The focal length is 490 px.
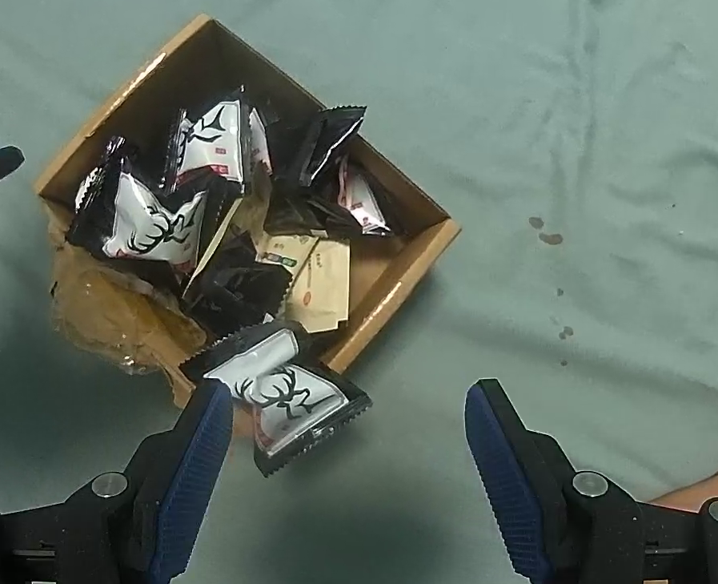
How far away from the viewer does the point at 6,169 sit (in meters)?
0.153

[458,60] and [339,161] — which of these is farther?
[458,60]

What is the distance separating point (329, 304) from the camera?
0.706 feet

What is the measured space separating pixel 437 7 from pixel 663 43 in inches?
7.01

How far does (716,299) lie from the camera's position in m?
0.259

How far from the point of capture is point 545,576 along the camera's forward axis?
6.3 centimetres

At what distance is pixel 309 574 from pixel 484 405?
0.196 m

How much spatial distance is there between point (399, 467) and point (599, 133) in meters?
0.231

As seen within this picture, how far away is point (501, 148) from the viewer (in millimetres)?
269

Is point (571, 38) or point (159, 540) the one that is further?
point (571, 38)

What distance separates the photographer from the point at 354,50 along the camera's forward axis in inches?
10.80

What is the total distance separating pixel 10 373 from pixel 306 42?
27.5 centimetres

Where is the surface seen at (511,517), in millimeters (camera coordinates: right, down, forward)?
(28, 41, 80)

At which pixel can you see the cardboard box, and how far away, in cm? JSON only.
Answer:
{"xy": [397, 272], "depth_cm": 21.0}

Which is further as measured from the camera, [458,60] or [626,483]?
[458,60]

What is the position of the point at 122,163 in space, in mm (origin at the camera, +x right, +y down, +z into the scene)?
(-100, -53, 187)

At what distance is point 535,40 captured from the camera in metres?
0.279

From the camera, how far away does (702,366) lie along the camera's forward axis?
253mm
